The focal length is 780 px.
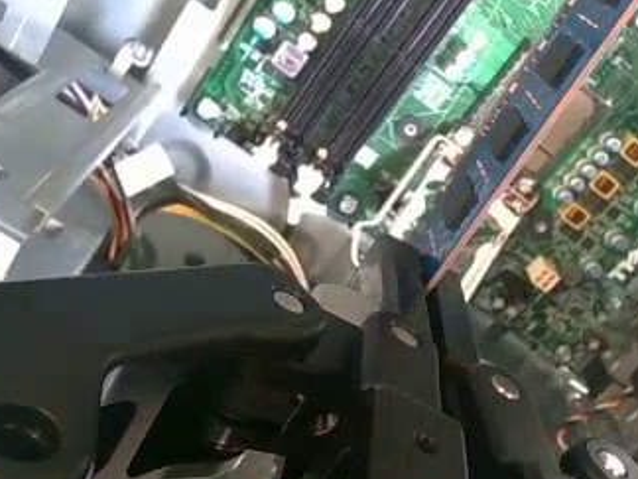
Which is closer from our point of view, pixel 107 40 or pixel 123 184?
pixel 123 184

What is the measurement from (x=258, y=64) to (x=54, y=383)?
0.868 ft

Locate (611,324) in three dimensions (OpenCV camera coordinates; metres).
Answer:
(0.143, 0.041, 0.368)

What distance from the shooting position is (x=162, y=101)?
13.53 inches

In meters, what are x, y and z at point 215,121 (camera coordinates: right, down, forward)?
(-0.043, -0.049, 0.340)

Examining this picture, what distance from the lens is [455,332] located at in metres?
0.132

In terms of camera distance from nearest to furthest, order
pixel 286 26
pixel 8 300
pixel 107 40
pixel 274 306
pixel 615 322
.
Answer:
pixel 8 300
pixel 274 306
pixel 286 26
pixel 107 40
pixel 615 322

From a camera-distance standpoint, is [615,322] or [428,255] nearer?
[428,255]

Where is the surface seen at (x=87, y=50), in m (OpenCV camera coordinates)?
(-0.093, -0.076, 0.332)

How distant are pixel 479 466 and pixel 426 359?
19mm

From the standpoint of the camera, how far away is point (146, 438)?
99 millimetres

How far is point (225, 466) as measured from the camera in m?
0.106

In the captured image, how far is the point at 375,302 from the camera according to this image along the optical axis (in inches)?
5.27

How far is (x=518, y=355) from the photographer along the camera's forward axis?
381 mm

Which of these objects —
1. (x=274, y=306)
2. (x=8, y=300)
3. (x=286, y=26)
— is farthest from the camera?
(x=286, y=26)

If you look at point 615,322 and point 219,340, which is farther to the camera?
point 615,322

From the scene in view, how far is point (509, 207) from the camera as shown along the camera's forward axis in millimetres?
342

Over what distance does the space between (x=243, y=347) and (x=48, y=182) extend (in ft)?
0.500

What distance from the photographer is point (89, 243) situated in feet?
1.006

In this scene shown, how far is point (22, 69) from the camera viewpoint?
0.318 metres

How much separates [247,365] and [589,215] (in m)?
0.270

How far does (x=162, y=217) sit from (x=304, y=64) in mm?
102
